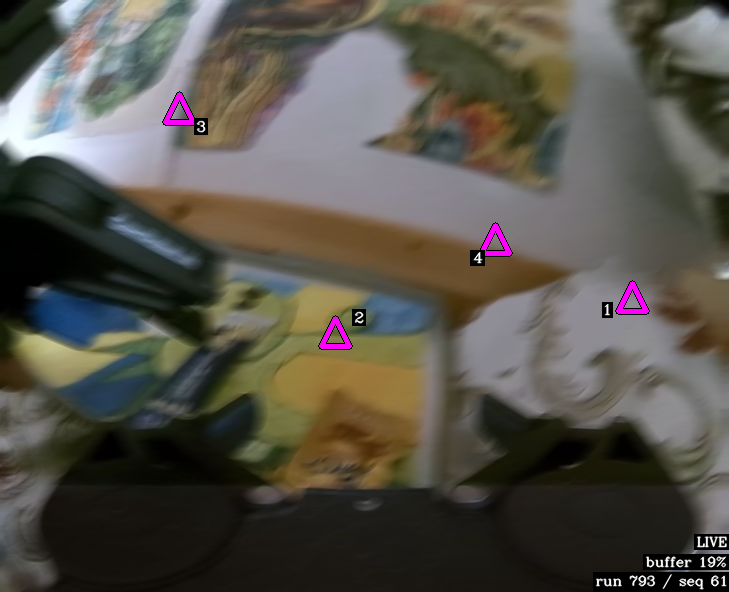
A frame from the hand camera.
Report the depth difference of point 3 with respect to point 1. Approx. 183mm
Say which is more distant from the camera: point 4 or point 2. Point 4
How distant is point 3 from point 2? Approx. 412mm
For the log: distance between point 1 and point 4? Approx. 216mm
